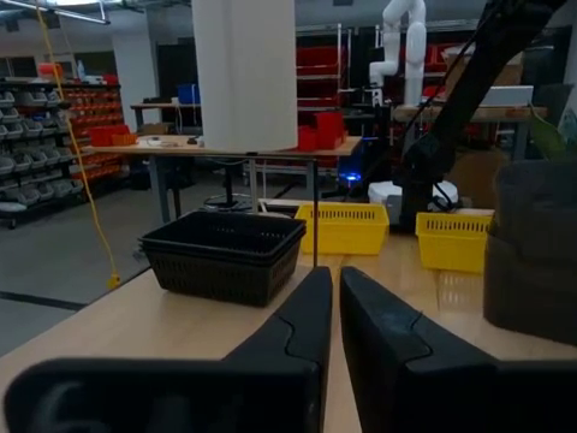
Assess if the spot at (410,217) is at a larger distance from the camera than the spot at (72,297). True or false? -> False.
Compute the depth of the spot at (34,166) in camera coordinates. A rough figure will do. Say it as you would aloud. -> Eleven feet.
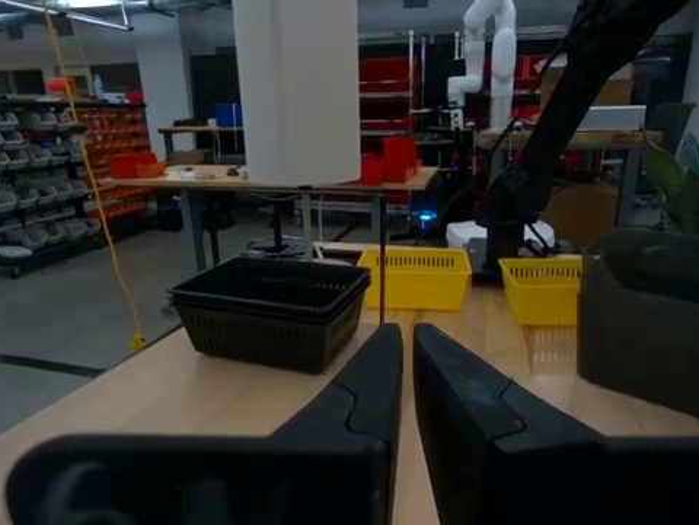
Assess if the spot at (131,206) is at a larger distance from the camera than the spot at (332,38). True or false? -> True.
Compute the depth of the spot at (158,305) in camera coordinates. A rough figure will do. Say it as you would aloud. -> Nine feet.
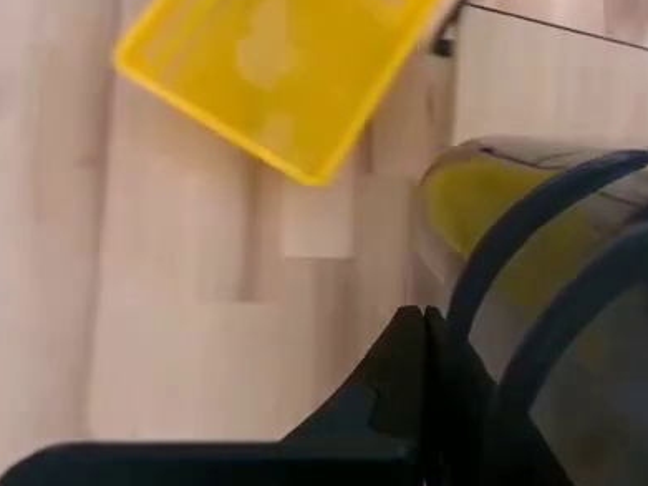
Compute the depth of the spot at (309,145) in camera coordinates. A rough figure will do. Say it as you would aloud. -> One foot.
